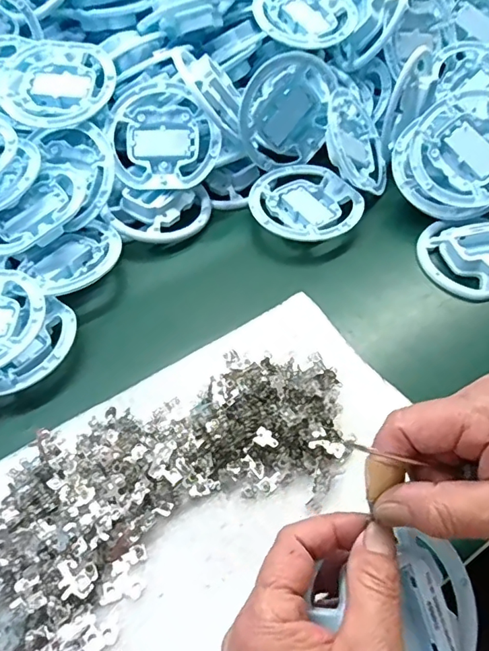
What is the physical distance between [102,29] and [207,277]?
318mm

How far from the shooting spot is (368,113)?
0.552 metres

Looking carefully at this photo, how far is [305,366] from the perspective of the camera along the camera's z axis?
0.376 meters

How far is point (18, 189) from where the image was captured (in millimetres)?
429

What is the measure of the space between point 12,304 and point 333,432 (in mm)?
261

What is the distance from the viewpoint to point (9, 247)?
420 mm

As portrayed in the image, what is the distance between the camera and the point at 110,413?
0.345 metres

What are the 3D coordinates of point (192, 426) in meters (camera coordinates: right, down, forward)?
(-0.036, 0.069, 0.342)

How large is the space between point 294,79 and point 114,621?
47.1cm

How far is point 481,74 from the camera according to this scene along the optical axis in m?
0.567

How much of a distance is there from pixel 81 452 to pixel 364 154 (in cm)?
40.1

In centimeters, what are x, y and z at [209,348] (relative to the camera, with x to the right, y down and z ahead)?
(-2.7, 1.8, 39.4)

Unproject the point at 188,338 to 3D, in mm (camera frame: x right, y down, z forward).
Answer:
(-48, 12, 438)

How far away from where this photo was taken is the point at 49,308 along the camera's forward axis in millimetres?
409

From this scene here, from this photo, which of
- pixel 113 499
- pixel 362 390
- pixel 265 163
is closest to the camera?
pixel 113 499

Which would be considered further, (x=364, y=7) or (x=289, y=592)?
(x=364, y=7)

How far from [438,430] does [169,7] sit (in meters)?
0.510

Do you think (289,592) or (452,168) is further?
(452,168)

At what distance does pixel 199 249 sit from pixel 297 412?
21.2 cm

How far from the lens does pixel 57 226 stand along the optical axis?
433mm

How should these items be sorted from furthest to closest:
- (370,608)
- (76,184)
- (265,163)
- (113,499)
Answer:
(265,163) → (76,184) → (113,499) → (370,608)

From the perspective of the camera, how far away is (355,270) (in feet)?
1.530

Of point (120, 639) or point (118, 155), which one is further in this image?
point (118, 155)
